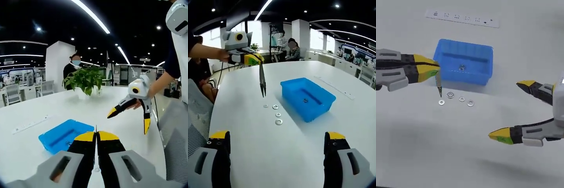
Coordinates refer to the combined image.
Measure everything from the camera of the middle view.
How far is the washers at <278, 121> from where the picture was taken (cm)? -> about 21.2 centimeters
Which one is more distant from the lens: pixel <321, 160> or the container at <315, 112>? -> the container at <315, 112>
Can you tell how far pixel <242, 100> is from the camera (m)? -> about 0.283 meters
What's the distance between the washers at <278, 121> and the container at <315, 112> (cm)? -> about 9.9 centimeters
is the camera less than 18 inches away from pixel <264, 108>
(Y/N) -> Y
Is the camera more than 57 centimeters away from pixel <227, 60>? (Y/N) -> N
